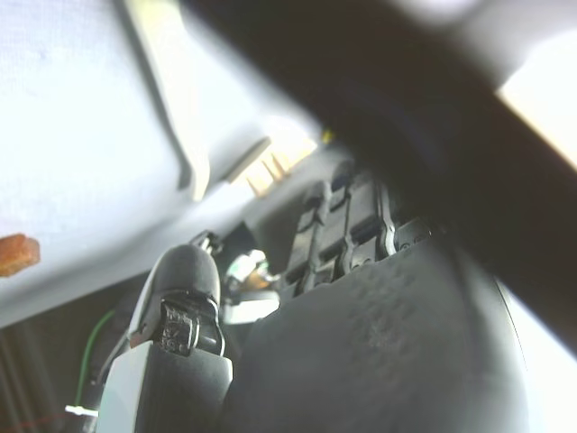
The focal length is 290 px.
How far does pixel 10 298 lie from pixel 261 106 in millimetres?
480

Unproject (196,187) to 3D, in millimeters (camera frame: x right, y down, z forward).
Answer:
(-137, -48, 370)

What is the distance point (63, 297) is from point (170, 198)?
394 millimetres

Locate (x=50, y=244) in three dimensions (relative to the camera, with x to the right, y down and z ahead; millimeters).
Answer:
(-304, 24, 342)

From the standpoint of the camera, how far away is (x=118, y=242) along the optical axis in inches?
18.17

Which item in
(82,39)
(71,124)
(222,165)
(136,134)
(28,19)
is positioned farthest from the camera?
(222,165)

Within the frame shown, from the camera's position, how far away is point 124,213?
1.226ft

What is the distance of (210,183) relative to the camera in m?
0.429

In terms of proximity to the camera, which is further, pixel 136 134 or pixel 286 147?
pixel 286 147

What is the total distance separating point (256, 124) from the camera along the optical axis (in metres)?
0.332

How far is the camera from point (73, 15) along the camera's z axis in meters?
0.133

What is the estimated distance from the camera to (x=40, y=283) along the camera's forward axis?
44.2 centimetres

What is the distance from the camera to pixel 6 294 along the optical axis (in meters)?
0.408

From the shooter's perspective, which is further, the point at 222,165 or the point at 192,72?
the point at 222,165

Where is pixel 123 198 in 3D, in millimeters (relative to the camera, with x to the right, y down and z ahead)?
(-209, -30, 335)

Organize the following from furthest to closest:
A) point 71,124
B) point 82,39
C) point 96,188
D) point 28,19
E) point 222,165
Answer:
point 222,165
point 96,188
point 71,124
point 82,39
point 28,19

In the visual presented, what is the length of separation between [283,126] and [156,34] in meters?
0.230

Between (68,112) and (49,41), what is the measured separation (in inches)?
2.20

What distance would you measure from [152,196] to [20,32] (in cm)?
25.6

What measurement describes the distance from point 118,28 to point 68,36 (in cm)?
2.4

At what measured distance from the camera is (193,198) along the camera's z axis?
42.8 cm

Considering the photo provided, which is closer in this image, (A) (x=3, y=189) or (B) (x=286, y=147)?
(A) (x=3, y=189)

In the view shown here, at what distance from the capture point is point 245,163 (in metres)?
0.410
